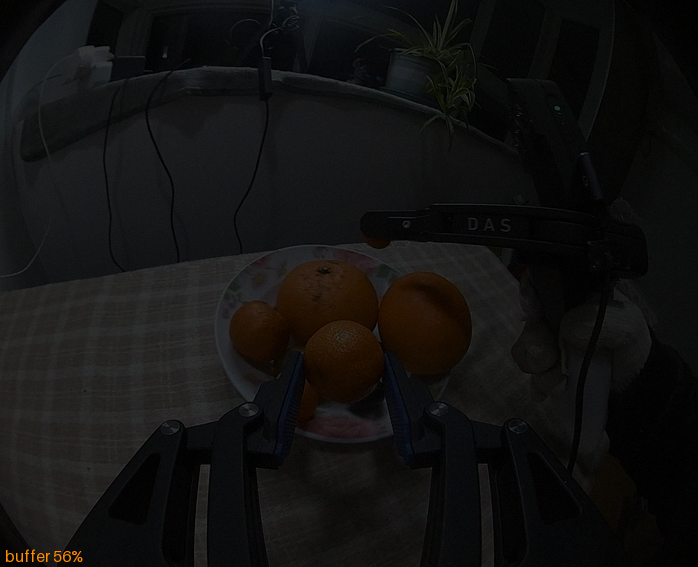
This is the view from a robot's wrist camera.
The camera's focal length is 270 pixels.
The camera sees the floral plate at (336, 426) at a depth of 138 mm.
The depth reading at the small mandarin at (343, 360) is 100 mm.
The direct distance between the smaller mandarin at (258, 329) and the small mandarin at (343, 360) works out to 65 mm.
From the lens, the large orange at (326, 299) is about 165 mm away.
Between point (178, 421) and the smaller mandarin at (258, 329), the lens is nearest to point (178, 421).
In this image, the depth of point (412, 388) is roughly 89 mm.
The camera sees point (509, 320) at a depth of 294 mm.
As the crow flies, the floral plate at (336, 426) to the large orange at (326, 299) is 77 mm.
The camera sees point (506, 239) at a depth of 98 mm.
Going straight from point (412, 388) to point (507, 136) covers 2081 mm.
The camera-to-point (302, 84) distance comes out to 295 mm.
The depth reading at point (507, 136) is 1418 mm.
